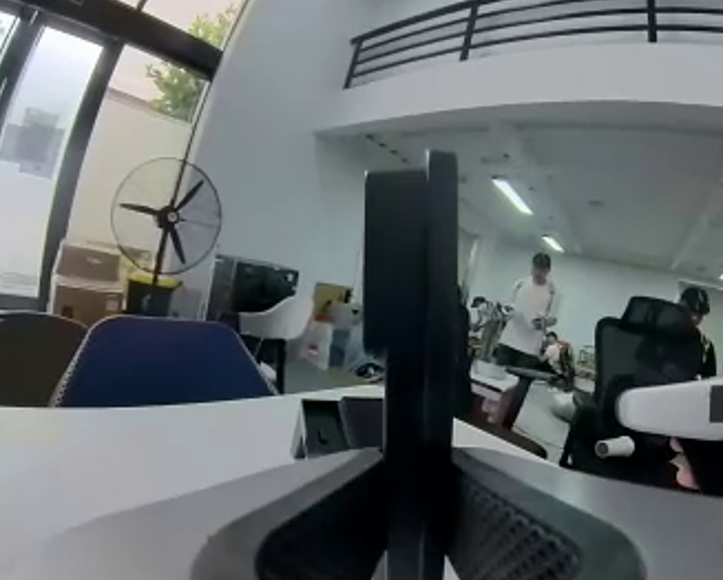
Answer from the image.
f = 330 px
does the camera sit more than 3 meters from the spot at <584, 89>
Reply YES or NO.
NO
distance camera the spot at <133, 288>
About 2.41 meters
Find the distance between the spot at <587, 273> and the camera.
About 4.99 meters
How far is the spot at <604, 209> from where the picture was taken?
About 3.57 meters
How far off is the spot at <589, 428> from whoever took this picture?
About 1.16 meters
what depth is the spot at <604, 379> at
About 1.19 meters
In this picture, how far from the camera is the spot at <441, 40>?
About 2.68 meters
